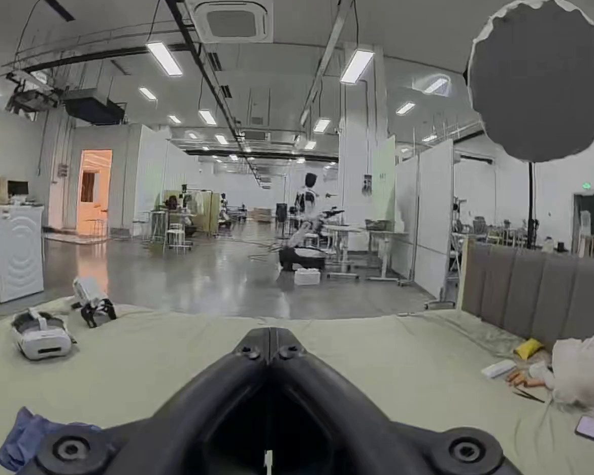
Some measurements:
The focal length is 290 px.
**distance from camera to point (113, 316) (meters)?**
It's about 0.989 m away.

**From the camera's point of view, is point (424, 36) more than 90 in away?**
yes

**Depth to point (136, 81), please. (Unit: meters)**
It's roughly 6.434 m from the lens.

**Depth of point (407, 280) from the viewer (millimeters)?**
3836 mm.

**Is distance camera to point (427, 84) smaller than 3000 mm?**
no

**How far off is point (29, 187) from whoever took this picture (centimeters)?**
It's about 507.1 cm away.

